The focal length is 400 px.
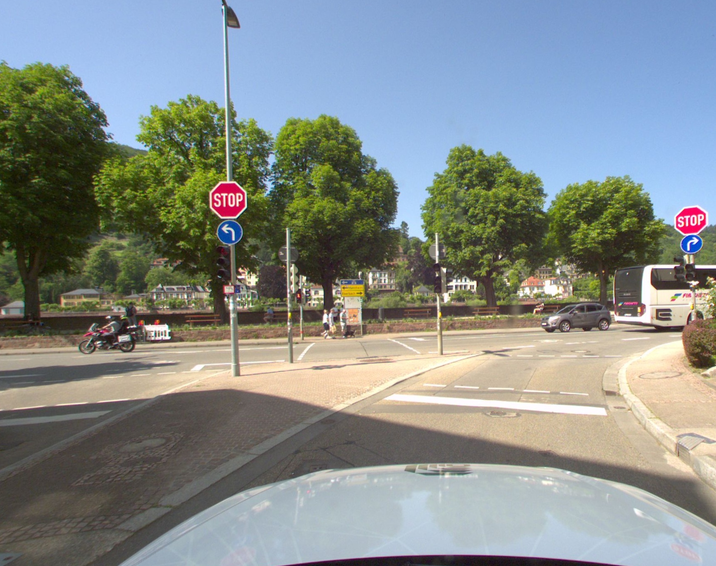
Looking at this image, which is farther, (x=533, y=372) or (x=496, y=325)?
(x=496, y=325)

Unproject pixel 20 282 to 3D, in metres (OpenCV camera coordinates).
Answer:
(-21.10, 0.11, 30.31)

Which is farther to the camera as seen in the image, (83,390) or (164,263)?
(164,263)

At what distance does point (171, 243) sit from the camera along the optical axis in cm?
2988

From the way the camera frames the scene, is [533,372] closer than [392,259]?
Yes

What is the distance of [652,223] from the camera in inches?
1215

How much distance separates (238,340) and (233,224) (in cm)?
1646

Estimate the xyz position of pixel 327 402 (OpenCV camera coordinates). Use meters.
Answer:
(-0.47, 2.03, 6.99)

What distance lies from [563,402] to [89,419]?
7767 millimetres

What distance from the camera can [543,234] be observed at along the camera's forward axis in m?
33.7

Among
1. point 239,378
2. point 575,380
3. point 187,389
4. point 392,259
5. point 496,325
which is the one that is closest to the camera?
point 575,380

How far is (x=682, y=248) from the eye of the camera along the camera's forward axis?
11.1 metres

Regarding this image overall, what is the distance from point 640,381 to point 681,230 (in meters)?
7.14

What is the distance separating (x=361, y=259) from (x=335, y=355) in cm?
1513

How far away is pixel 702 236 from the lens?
36.7ft

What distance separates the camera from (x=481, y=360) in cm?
1150

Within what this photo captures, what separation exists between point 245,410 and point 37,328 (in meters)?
26.9

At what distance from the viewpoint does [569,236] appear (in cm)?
3810

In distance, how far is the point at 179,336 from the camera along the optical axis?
2569cm

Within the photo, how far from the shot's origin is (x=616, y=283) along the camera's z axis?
775 inches

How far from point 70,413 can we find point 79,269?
29.1 m

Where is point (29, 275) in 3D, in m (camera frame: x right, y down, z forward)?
(-20.67, -0.32, 30.53)

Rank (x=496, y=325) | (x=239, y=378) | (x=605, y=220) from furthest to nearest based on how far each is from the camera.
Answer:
(x=605, y=220), (x=496, y=325), (x=239, y=378)
